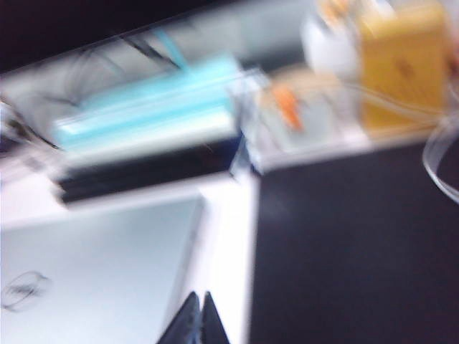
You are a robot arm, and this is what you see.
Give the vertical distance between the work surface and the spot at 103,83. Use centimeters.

around 10.5 centimeters

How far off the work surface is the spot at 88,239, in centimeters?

around 1.7 centimeters

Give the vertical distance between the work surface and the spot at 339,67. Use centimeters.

around 7.4 centimeters

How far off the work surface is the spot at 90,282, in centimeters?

around 1.7 centimeters

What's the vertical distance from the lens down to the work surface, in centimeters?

around 22.1 centimeters

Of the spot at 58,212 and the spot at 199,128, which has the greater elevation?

the spot at 199,128

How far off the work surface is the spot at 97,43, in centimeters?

around 18.5 centimeters

